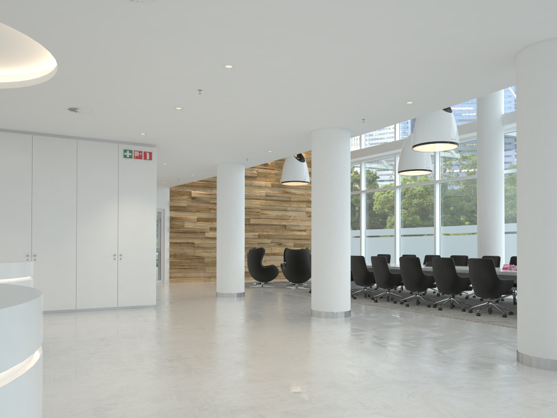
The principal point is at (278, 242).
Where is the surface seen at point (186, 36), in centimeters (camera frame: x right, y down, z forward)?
(-85, -191, 449)

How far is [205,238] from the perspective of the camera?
1625 cm

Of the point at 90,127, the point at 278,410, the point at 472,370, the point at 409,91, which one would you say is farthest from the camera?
the point at 90,127

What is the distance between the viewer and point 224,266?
11080 mm

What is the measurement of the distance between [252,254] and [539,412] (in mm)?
10730

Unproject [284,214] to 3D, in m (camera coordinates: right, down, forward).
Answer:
(0.21, -1.02, 17.80)

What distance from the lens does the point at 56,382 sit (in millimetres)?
4066

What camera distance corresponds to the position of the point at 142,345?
18.3 ft

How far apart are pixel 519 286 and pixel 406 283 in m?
4.63

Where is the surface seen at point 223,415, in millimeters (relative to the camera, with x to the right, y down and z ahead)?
(-374, 1171, 3266)

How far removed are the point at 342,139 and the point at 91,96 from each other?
12.6ft

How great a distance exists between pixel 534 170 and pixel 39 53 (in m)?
5.39

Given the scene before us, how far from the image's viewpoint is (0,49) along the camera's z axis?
530cm

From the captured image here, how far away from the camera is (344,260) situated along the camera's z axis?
7890 mm

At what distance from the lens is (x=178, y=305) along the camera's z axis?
9.51 metres

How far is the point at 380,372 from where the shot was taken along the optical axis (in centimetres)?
442

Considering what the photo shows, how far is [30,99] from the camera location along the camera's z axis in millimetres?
6416

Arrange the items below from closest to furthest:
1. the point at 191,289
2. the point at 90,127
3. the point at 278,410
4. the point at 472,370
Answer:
the point at 278,410 < the point at 472,370 < the point at 90,127 < the point at 191,289

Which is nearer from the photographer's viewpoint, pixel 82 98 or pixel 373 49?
pixel 373 49

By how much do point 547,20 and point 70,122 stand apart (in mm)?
6549

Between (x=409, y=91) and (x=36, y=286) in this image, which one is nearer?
(x=409, y=91)

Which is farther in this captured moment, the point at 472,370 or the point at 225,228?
the point at 225,228

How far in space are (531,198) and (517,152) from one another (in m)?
0.54
